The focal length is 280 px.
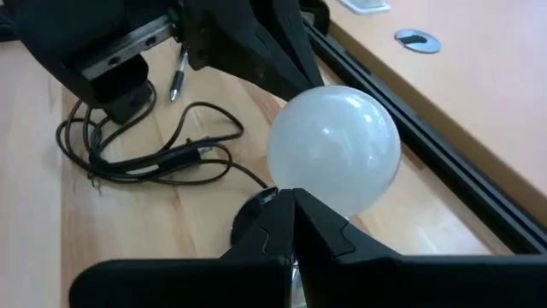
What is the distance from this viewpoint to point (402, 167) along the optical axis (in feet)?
0.94

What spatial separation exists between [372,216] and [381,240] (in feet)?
0.07

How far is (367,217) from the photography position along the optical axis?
0.810 ft

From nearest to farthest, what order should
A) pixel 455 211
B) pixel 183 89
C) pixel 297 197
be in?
pixel 297 197 < pixel 455 211 < pixel 183 89

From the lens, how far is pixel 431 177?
0.28 m

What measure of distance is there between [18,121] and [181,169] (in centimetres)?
18.6

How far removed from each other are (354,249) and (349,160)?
6.1 centimetres

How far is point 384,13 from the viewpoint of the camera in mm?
518

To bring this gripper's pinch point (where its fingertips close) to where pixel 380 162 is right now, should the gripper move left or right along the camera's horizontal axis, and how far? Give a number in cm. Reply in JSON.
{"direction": "right", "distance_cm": 3.6}

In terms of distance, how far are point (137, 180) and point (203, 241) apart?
3.37 inches

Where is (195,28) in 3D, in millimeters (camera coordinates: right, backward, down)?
(-37, -133, -60)

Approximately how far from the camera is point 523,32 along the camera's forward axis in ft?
1.69

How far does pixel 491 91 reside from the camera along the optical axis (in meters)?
0.38

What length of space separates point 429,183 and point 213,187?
21.1 cm

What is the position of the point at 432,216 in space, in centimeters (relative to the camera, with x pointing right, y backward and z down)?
(14.5, -25.2, 5.7)

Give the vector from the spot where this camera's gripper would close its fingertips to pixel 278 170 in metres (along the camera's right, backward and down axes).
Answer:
(-0.008, -0.024, -0.010)

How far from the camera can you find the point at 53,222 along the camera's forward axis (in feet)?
0.73

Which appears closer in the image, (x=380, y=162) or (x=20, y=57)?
(x=380, y=162)

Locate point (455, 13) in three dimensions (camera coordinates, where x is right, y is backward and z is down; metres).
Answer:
(0.362, -0.545, -0.276)

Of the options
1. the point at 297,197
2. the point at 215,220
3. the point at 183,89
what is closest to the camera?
the point at 297,197

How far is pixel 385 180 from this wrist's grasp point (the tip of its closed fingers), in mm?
44

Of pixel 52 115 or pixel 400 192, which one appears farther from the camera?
pixel 52 115

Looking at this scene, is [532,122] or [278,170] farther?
[532,122]

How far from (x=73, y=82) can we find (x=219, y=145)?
0.548 ft

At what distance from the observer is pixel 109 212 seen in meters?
0.23

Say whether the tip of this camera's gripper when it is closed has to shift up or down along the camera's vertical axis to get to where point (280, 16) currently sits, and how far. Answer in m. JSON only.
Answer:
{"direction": "up", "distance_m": 0.086}

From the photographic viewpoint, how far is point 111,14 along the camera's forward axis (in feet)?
0.36
